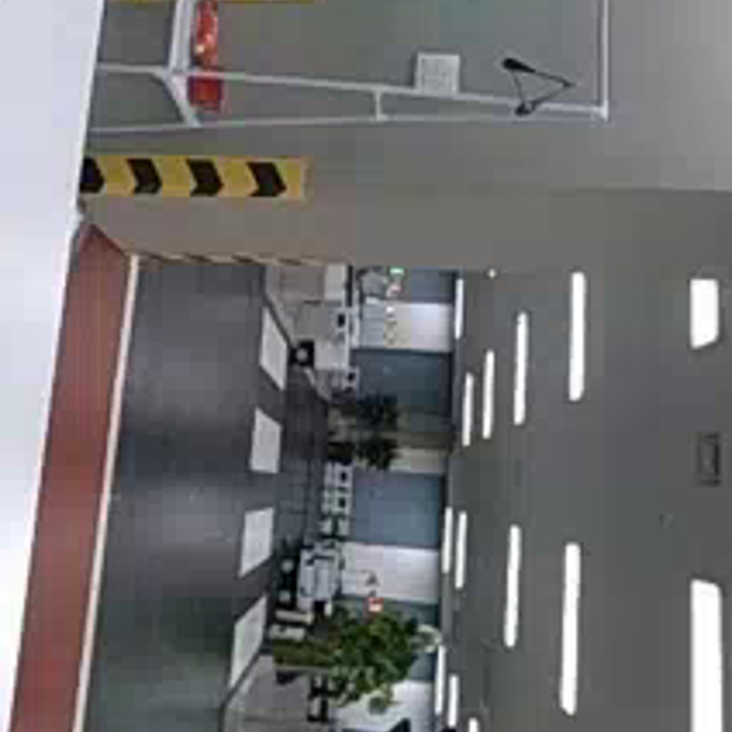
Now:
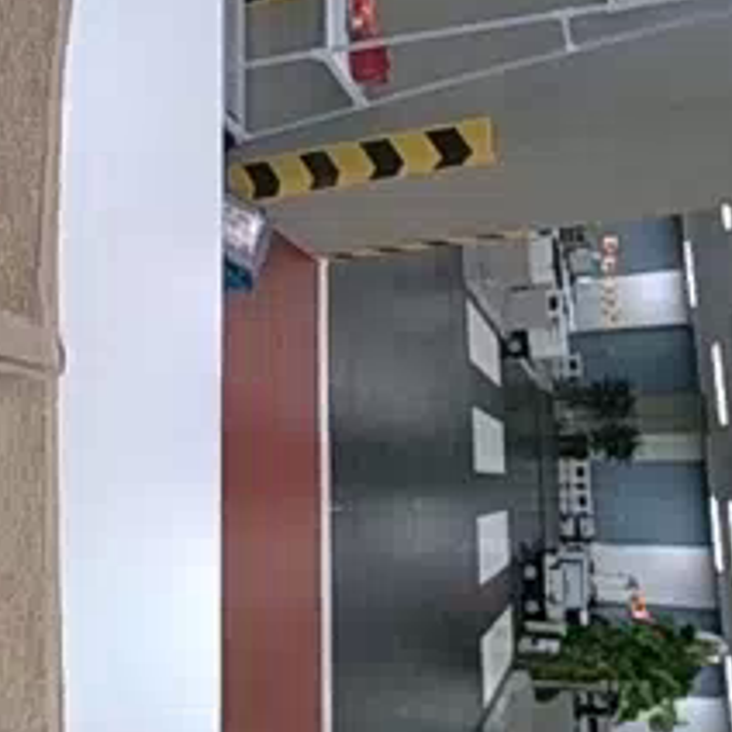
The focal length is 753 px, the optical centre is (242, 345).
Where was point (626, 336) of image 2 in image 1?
[399, 357]
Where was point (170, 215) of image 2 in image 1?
[26, 287]
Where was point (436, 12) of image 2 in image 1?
[273, 54]
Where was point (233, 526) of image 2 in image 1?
hidden
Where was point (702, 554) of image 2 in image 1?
[433, 556]
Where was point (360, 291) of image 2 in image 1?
[166, 290]
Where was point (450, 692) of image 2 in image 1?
[201, 673]
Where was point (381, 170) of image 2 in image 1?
[201, 188]
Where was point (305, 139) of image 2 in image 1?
[135, 145]
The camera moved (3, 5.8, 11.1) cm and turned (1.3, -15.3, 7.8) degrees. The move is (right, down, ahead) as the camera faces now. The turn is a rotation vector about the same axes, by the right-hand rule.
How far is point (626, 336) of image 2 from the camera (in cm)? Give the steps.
In image 1: (399, 357)
Lens distortion: small
Without the rotation = (399, 357) rotated by (-1.3, 15.3, -7.8) degrees = (628, 338)
Parallax in x = 628 - 626 = 2 px, too small to triangulate
Depth by eye ~ 1239.4 cm
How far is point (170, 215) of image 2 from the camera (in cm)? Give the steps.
In image 1: (26, 287)
Lens distortion: small
Without the rotation = (26, 287) rotated by (-1.3, 15.3, -7.8) degrees = (228, 321)
Parallax in y = 321 - 215 = 106 px
Pixels from centre = 321 - 345 = -24 px
Depth = (focal length * move down - pixels from centre * move ahead) / parallax = (753 * 5.8 - (-24) * 11.1) / 106 = (4367.4 - (-266.4)) / 106 = 4633.8 / 106 = 43.7 cm
